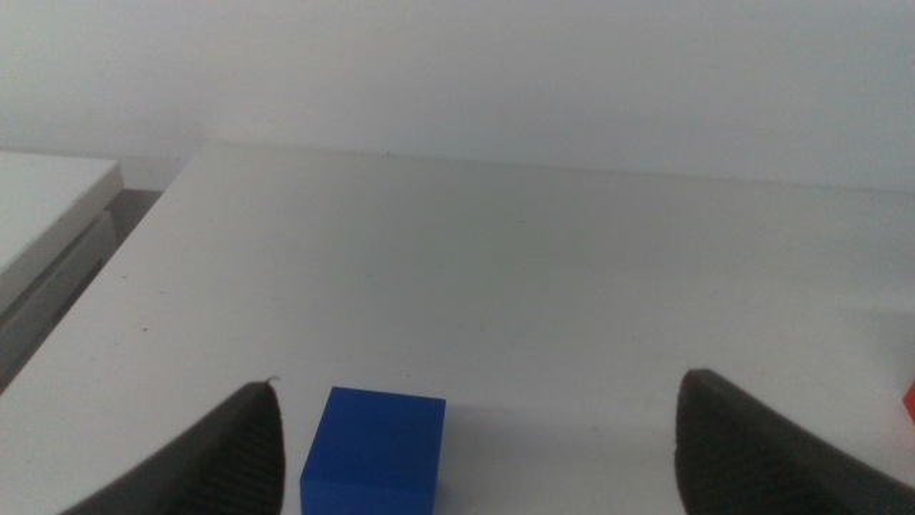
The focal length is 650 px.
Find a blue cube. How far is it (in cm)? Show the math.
Position in the image: (375, 451)
Opposite edges: (311, 449), (437, 463)
Size in pixels = √((437 − 311)² + (463 − 449)²) = 127 px
True size ≈ 5.0 cm
Depth = focal length × true size / size in pixels = 650 × 5.0 / 127 = 25.6 cm
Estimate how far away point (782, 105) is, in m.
0.590
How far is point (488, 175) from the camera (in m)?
0.602
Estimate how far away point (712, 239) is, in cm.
53.0
